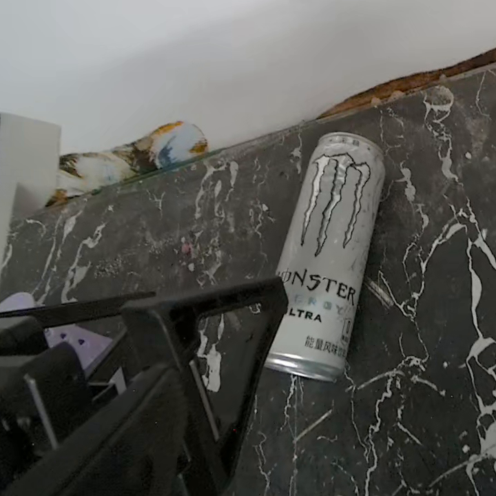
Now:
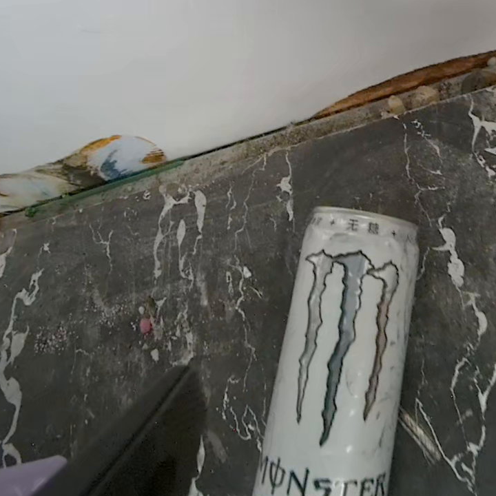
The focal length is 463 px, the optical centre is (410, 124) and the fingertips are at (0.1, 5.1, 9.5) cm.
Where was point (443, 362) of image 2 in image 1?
[398, 246]
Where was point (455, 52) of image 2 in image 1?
[417, 68]
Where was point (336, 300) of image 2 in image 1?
[330, 179]
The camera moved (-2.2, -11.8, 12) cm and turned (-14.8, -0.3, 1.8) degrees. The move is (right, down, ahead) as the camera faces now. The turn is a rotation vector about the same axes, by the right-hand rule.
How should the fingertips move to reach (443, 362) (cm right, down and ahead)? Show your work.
Match in image 1: (398, 246)
Lens distortion: small
Without the rotation = (398, 246) rotated by (14.8, 0.3, -1.8) degrees = (403, 124)
Disparity in y = 124 - 362 = -238 px
Pixels from centre = 124 - 124 = 0 px
Depth = (focal length * move down - pixels from centre * move ahead) / disparity = (463 * (-11.8) - 0 * 12) / (-238) = (-5463.4 - 0) / (-238) = -5463.4 / (-238) = 23.0 cm
Right of the camera ~ 1.6 cm
Down from the camera ~ 11.0 cm
From the fingertips = (right, down, depth) - fingertips = (1.6, 11.0, 23.0) - (0.1, 5.1, 9.5) = (1.5, 5.9, 13.5) cm
Would closing now pinch that exact spot? no
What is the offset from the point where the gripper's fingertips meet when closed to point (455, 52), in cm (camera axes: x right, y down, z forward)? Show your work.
Match in image 1: (417, 68)
Lens distortion: small
Without the rotation = (417, 68) rotated by (14.8, 0.3, -1.8) degrees = (416, -60)
Disparity in y = -60 - 52 = -112 px
Pixels from centre = -60 - 124 = -184 px
Depth = (focal length * move down - pixels from centre * move ahead) / disparity = (463 * (-11.8) - (-184) * 12) / (-112) = (-5463.4 - (-2208)) / (-112) = -3255.4 / (-112) = 29.1 cm
Right of the camera ~ 2.8 cm
Down from the camera ~ -4.3 cm
From the fingertips = (right, down, depth) - fingertips = (2.8, -4.3, 29.1) - (0.1, 5.1, 9.5) = (2.7, -9.4, 19.6) cm
Would closing now pinch that exact spot? no
